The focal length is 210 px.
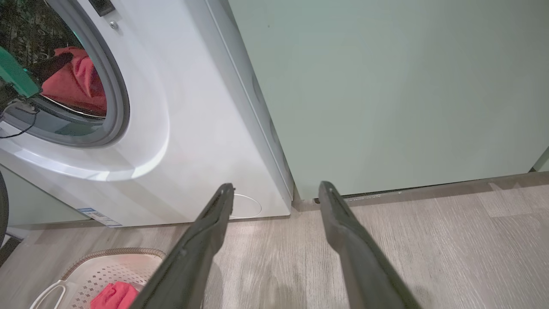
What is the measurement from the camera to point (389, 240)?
0.42 metres

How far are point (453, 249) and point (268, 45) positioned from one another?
46.9 cm

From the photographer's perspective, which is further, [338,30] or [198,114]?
[198,114]

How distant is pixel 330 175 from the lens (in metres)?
0.37

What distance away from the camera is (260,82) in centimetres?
25.2

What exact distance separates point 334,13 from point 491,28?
0.16m

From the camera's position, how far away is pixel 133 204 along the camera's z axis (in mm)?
514

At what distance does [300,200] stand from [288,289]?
20.3 centimetres

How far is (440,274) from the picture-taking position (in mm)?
353

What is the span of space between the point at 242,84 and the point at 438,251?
452mm

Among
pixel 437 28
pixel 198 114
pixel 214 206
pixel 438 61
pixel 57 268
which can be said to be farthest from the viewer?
pixel 57 268

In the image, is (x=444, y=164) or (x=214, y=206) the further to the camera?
(x=444, y=164)

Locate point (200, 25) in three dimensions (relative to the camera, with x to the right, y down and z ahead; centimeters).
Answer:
(-7.5, -13.2, 20.8)

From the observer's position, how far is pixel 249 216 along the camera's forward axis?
50.9cm

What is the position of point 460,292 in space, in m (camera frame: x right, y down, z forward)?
(0.306, 0.224, 0.327)

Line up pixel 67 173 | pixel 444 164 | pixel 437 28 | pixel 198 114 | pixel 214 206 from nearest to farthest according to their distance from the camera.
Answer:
pixel 214 206, pixel 437 28, pixel 198 114, pixel 444 164, pixel 67 173

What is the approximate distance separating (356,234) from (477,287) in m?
0.44

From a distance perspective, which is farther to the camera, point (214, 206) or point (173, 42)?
point (173, 42)

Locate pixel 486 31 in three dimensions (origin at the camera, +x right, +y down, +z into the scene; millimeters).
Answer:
(213, -125, 196)

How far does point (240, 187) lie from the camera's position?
0.42 metres

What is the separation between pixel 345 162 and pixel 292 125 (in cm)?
11.7

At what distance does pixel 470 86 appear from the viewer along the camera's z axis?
0.24 m

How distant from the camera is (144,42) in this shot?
22.4cm
